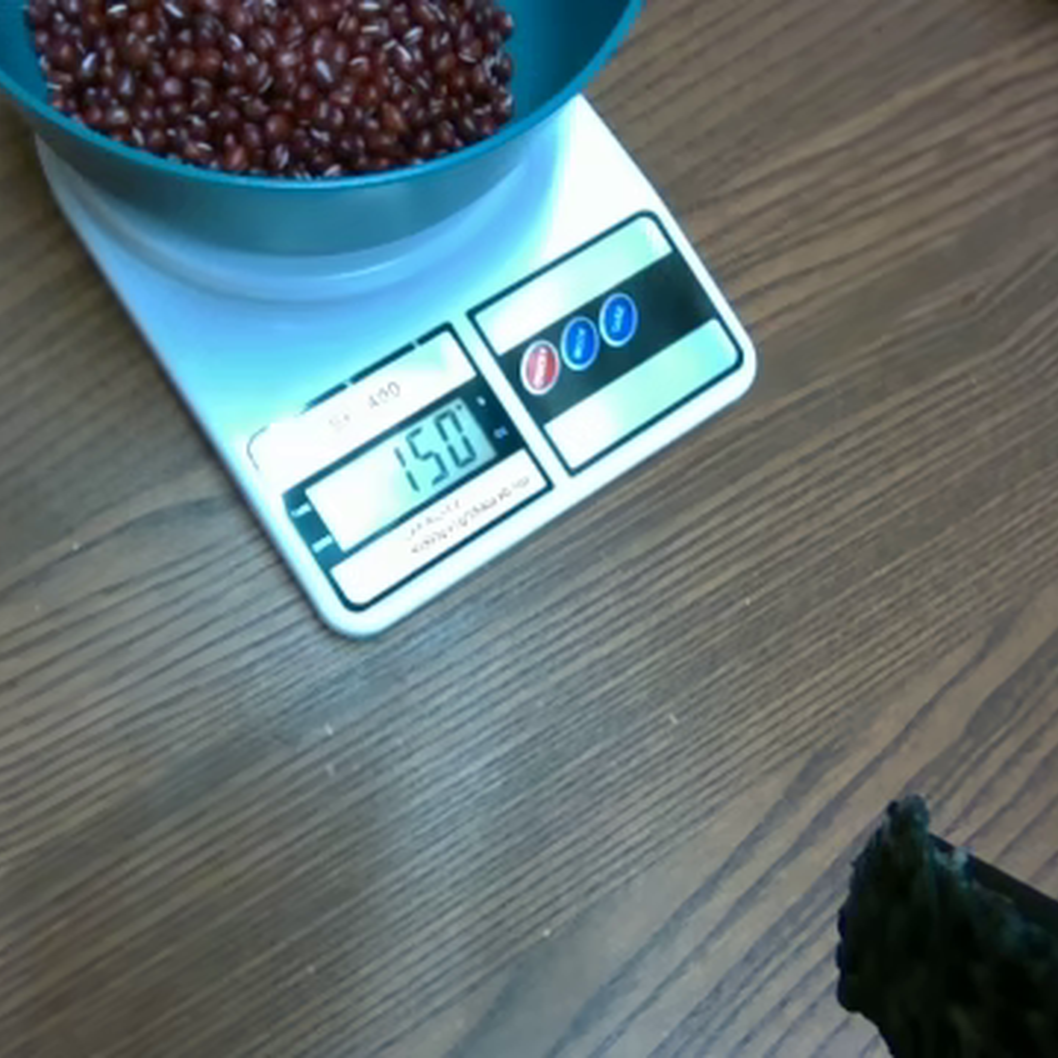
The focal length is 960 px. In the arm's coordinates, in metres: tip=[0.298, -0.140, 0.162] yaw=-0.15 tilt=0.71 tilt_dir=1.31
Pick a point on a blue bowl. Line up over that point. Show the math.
Blue bowl: pixel (298, 207)
Going straight down, the gripper lands at: (350, 810)
Gap right in the image ≈ -0.017 m
Gap up in the image ≈ 0.122 m
Image right, in the arm's axes = (cos(yaw), sin(yaw)) = (cos(-0.15), sin(-0.15)) = (0.989, -0.149)
Image up, in the arm's axes = (-sin(yaw), cos(yaw)) = (0.149, 0.989)
Move = gap right * image right + gap up * image up = -0.017 * (0.989, -0.149) + 0.122 * (0.149, 0.989) = (0.001, 0.123) m
New position = tip + move = (0.298, -0.140) + (0.001, 0.123) = (0.299, -0.017) m
Length of the move = sqrt(0.001^2 + 0.123^2) = 0.123 m
Lined up to begin with (within 0.02 m)? 0.123 >= 0.02, so no
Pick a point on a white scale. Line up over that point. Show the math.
White scale: pixel (633, 365)
Going straight down, the gripper lands at: (350, 810)
Gap right in the image ≈ 0.078 m
Gap up in the image ≈ 0.126 m
Image right, in the arm's axes = (cos(yaw), sin(yaw)) = (cos(-0.15), sin(-0.15)) = (0.989, -0.149)
Image up, in the arm's axes = (-sin(yaw), cos(yaw)) = (0.149, 0.989)
Move = gap right * image right + gap up * image up = 0.078 * (0.989, -0.149) + 0.126 * (0.149, 0.989) = (0.096, 0.113) m
New position = tip + move = (0.298, -0.140) + (0.096, 0.113) = (0.394, -0.027) m
Length of the move = sqrt(0.096^2 + 0.113^2) = 0.148 m
Lined up to begin with (within 0.02 m)? 0.148 >= 0.02, so no
